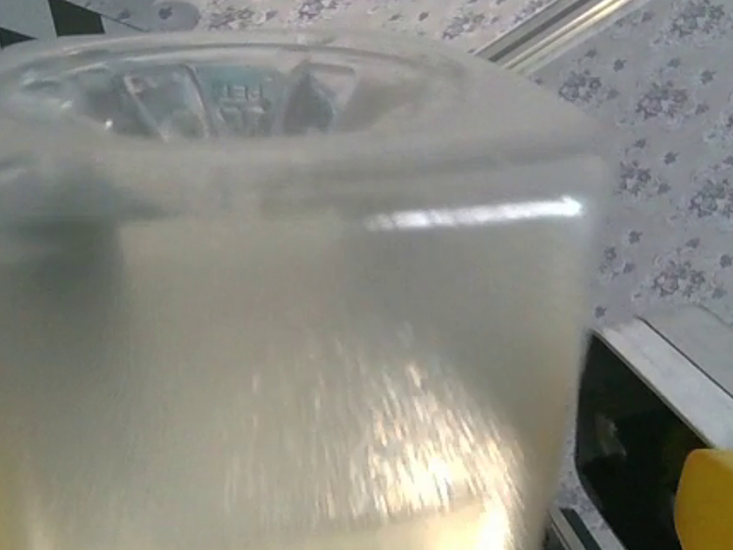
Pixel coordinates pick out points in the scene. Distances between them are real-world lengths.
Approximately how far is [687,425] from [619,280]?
0.645 metres

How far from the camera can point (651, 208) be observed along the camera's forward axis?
69.9cm

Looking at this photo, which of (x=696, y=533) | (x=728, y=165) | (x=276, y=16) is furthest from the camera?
(x=728, y=165)

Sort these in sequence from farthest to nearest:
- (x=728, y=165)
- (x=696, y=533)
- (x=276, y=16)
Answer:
1. (x=728, y=165)
2. (x=276, y=16)
3. (x=696, y=533)

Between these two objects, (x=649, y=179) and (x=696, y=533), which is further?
(x=649, y=179)

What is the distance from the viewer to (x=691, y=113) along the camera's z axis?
2.236 feet

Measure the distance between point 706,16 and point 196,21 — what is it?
0.503 m

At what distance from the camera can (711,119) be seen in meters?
0.671

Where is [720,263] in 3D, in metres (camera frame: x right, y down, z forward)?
(0.339, -0.012, 0.663)

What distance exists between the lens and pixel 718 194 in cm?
66.6

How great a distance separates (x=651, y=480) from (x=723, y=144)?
64.0 centimetres

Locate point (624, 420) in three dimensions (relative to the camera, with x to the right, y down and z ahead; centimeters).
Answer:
(4.6, 2.6, 12.4)

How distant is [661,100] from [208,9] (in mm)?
463

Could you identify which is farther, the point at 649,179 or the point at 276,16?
the point at 649,179

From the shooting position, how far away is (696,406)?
0.346 ft

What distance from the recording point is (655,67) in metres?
0.701

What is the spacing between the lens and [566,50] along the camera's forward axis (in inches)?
29.44

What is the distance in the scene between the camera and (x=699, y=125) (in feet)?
2.222

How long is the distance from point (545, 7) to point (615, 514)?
698 mm

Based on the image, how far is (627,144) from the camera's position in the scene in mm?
713

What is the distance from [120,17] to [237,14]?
0.331 ft

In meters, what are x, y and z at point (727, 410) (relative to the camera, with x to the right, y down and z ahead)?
(0.054, 0.020, 0.104)
